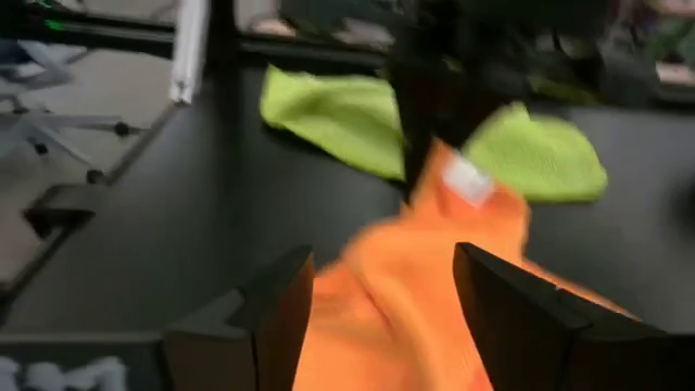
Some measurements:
the lime green towel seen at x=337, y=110 L/R of the fingertips: Left
the white label seen at x=467, y=179 sideways correction: 4.5cm right
the white label seen at x=467, y=179 forward separation from the fingertips along the approach axis: 6.1cm
the lime green towel depth (from camera): 32.3cm
gripper line to the lime green towel, vertical (wrist cam): 1.7cm up
